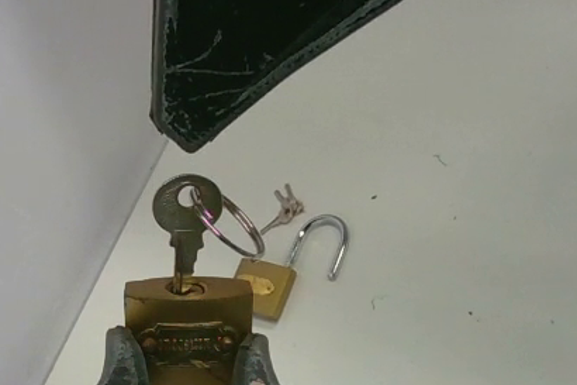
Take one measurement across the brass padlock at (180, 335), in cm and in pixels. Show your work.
True span: about 2.5 cm
Opposite edges: (135, 335), (245, 335)
Span in the image = 245 - 135 = 110 px
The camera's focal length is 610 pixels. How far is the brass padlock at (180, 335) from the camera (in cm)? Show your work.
Distance from the camera = focal length * true span / span in the image = 610 * 2.5 / 110 = 13.9 cm
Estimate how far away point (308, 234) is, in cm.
58.6
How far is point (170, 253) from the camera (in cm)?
72.0
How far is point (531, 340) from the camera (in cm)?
41.5
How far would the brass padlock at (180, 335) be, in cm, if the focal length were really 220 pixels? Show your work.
Distance from the camera = focal length * true span / span in the image = 220 * 2.5 / 110 = 5.0 cm
